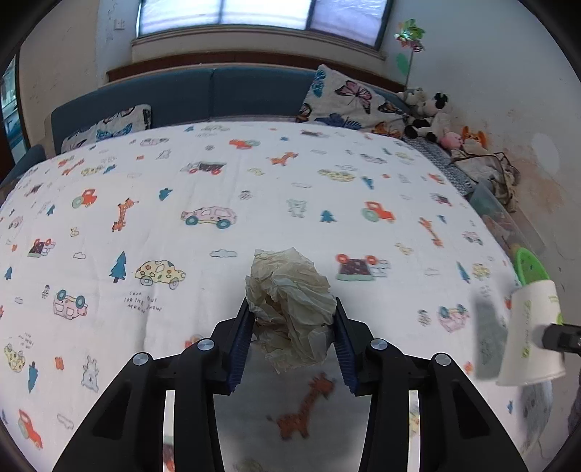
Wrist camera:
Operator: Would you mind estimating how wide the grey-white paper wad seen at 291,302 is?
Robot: 3.7 cm.
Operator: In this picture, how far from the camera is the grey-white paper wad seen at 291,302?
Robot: 9.2 cm.
